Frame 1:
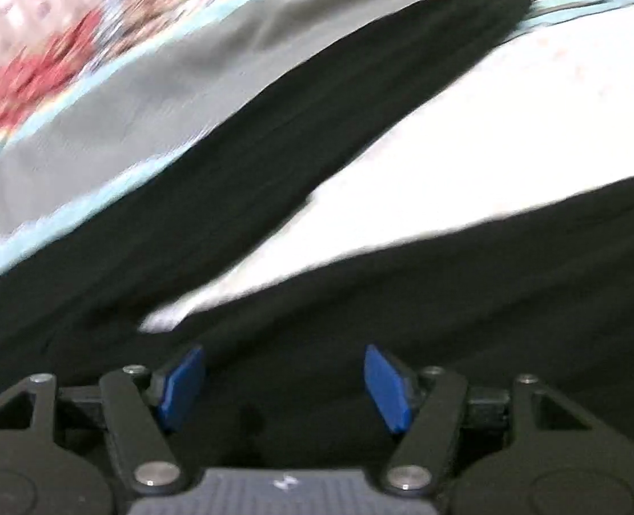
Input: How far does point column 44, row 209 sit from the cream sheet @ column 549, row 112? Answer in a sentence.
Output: The vector from the cream sheet @ column 549, row 112 to point column 44, row 209 has a length of 25.9 inches.
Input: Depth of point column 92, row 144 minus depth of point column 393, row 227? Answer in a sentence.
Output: Relative to point column 393, row 227, point column 92, row 144 is further back by 14.3 inches.
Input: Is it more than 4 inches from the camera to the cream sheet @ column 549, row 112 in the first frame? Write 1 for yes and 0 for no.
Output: 1
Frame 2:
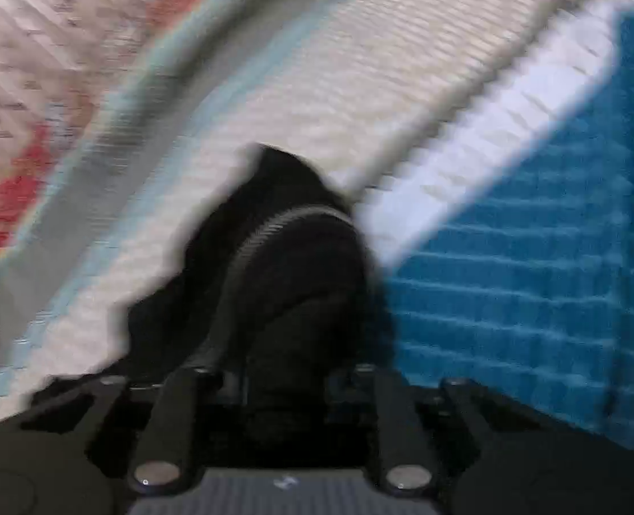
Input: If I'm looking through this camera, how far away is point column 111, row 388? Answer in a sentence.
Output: Point column 111, row 388 lies at roughly 3.1 inches from the camera.
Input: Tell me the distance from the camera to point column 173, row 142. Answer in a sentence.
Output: The depth at point column 173, row 142 is 21.4 inches.
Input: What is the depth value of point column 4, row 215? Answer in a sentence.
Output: Point column 4, row 215 has a depth from the camera of 38.2 inches.
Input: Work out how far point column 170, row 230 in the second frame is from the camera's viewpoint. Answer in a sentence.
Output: The distance from the camera to point column 170, row 230 in the second frame comes out to 14.9 inches.
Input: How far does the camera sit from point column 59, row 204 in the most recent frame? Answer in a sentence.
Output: The camera sees point column 59, row 204 in the most recent frame at a depth of 28.4 inches.
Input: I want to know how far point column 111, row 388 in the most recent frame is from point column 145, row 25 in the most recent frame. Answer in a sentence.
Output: Point column 111, row 388 in the most recent frame and point column 145, row 25 in the most recent frame sit about 43.6 inches from each other.
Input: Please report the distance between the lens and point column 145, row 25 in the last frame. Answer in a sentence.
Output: The distance between the lens and point column 145, row 25 in the last frame is 35.8 inches.
